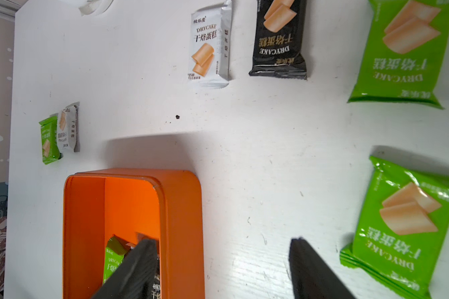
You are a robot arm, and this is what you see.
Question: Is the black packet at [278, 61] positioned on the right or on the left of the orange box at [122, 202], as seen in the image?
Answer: right

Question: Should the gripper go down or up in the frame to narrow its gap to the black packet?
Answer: up

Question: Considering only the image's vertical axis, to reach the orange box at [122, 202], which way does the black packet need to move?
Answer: down

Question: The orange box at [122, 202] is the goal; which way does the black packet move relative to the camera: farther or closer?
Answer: farther

